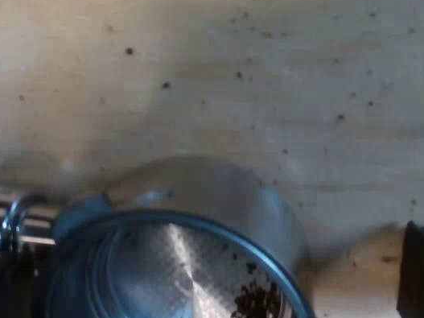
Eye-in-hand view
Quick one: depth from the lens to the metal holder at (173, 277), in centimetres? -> 11.5 centimeters
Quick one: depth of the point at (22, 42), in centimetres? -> 12.5 centimeters
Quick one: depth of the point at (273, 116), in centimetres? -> 11.5 centimeters
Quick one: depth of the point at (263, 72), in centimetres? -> 11.2 centimeters
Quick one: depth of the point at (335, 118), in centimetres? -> 11.2 centimeters
